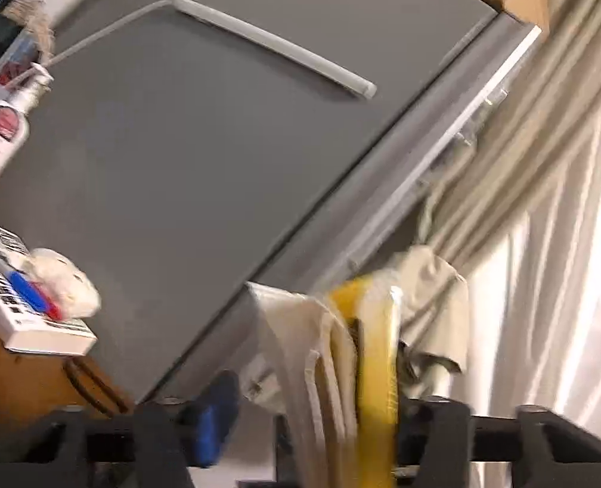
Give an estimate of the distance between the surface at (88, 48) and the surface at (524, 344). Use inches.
~37.9 in

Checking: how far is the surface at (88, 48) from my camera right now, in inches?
~21.3 in

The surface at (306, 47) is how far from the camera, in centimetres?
~51.3 cm

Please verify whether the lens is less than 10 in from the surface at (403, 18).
No

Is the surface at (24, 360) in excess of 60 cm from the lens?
No

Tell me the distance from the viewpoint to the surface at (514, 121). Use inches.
~33.5 in

